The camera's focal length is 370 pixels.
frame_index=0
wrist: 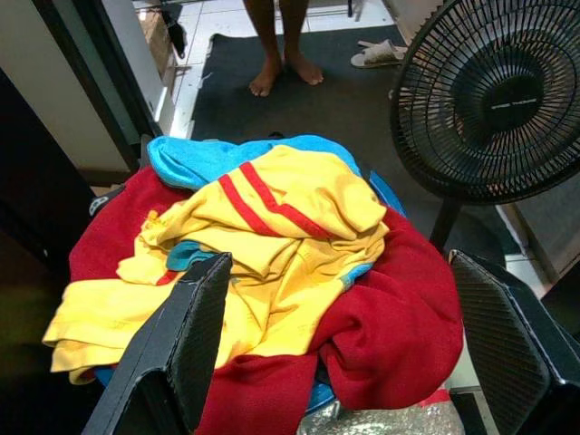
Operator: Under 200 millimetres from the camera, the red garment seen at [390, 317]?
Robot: No
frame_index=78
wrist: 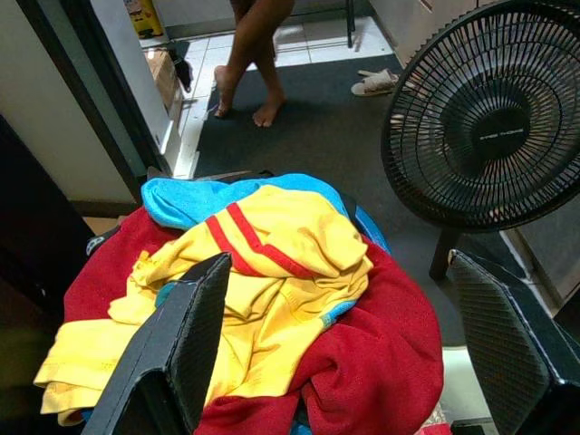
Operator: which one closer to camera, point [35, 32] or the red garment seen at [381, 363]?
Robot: The red garment seen at [381, 363]
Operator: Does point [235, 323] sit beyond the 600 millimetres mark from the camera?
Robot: No
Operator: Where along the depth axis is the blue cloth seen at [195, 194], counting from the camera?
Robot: Roughly 386 millimetres
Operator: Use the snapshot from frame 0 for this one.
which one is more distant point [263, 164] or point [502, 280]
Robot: Point [263, 164]
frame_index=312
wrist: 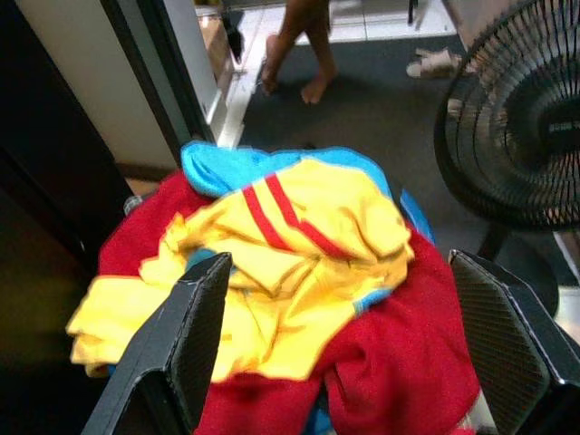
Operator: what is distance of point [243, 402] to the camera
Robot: Roughly 229 millimetres
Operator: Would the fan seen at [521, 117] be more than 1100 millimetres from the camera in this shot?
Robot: No
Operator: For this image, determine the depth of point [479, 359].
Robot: Roughly 93 millimetres
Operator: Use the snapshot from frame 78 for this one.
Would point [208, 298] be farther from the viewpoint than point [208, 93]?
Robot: No
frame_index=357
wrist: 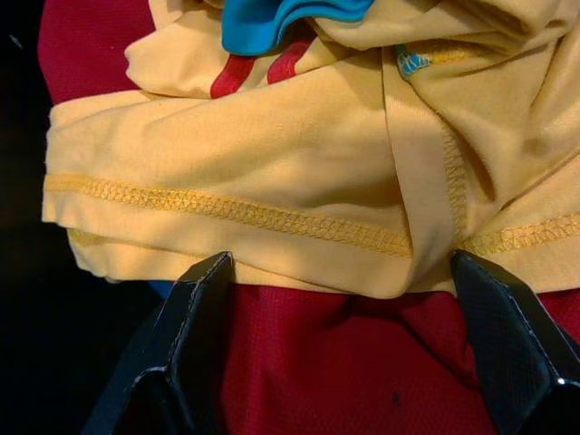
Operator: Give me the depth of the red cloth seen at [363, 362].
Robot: Roughly 100 millimetres
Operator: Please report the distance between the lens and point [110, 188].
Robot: Roughly 114 millimetres
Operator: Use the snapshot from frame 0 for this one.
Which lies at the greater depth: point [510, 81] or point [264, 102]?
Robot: Point [264, 102]
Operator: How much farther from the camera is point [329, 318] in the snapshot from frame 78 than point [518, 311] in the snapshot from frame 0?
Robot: 212 millimetres
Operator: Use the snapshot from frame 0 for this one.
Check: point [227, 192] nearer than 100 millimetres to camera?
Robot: No
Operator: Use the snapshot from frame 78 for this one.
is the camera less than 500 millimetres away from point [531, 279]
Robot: No
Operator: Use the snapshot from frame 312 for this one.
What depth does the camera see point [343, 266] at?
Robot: Roughly 301 millimetres
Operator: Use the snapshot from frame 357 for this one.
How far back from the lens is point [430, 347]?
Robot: Roughly 103 millimetres
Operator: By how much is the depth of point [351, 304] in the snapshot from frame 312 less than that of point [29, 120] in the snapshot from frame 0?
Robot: 57 millimetres
